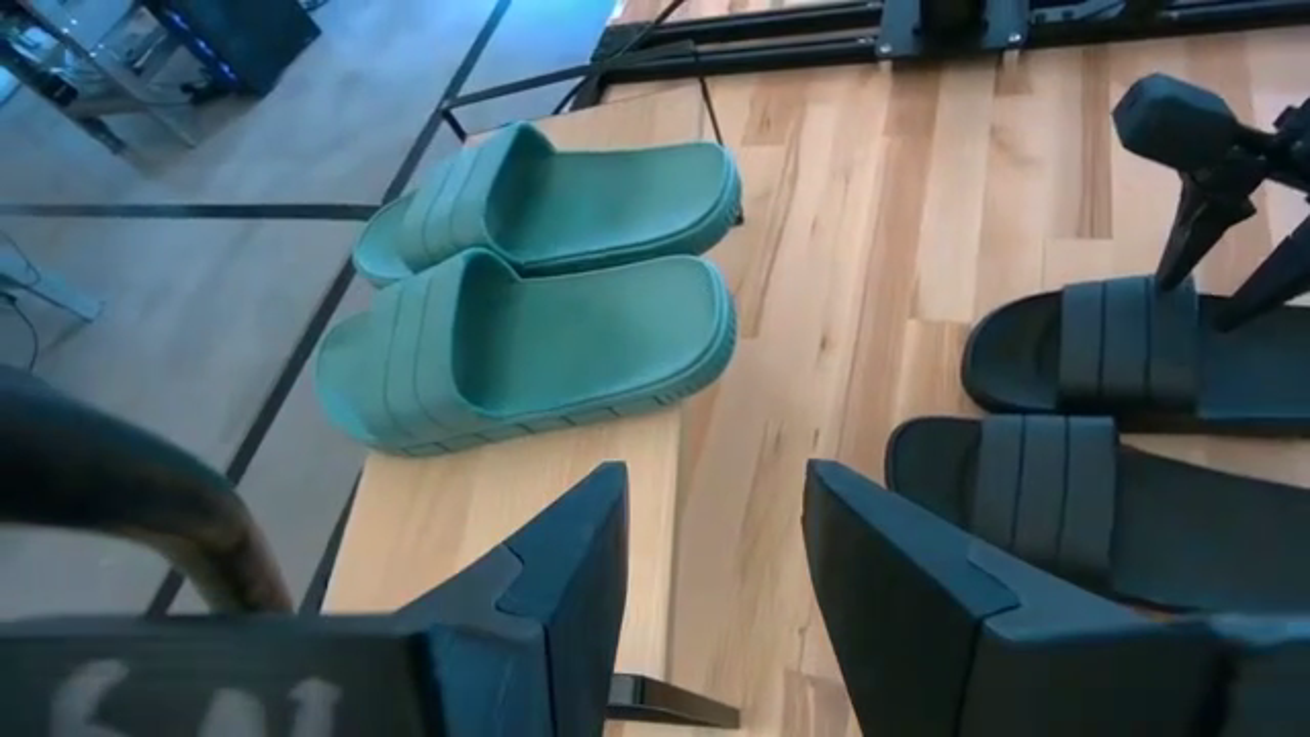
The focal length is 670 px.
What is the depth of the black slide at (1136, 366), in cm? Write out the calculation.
Physical span ≈ 9.5 cm
Edges: (1135, 431), (1139, 277)
Span in the image = √((1139 - 1135)² + (431 - 277)²) = 154 px
Depth = focal length · physical span / span in the image = 670 · 9.5 / 154 = 41.3 cm
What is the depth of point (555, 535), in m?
0.08
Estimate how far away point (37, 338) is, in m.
2.59
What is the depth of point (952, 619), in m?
0.06
